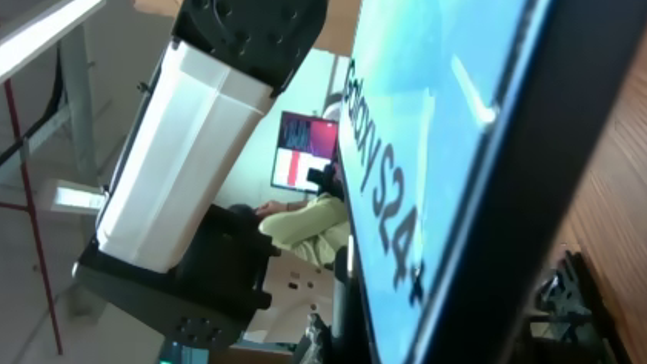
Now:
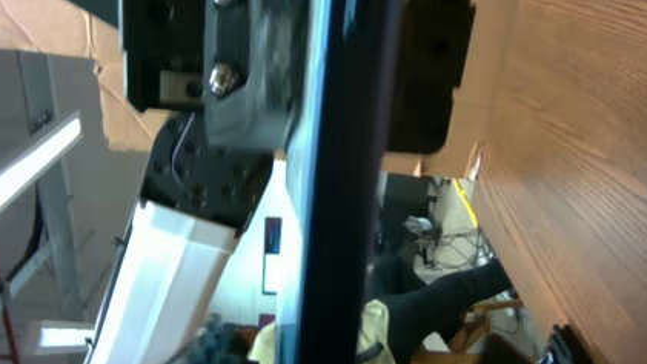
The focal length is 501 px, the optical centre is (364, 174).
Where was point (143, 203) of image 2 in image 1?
[176, 43]
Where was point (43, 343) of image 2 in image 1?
[59, 201]
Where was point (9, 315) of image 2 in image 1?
[28, 170]
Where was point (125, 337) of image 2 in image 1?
[143, 186]
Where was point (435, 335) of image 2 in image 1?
hidden
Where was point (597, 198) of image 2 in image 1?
[640, 130]
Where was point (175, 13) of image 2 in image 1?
moved
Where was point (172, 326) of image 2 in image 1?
[192, 187]
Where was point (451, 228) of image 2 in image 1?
hidden
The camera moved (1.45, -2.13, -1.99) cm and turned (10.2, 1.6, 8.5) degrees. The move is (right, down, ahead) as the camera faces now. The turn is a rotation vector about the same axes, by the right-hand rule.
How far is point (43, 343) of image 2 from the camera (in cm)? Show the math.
Same point in image 1: (59, 201)
Lens distortion: small
With the camera's turn undone = (59, 201) rotated by (-10.2, -1.6, -8.5) degrees = (43, 342)
Parallax in y = 342 - 343 = -1 px, too small to triangulate
Estimated depth ≈ 329.5 cm
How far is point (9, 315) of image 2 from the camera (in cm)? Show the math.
Same point in image 1: (28, 170)
Lens distortion: small
With the camera's turn undone = (28, 170) rotated by (-10.2, -1.6, -8.5) degrees = (9, 314)
Parallax in y = 314 - 315 = -1 px, too small to triangulate
Estimated depth ≈ 354.9 cm
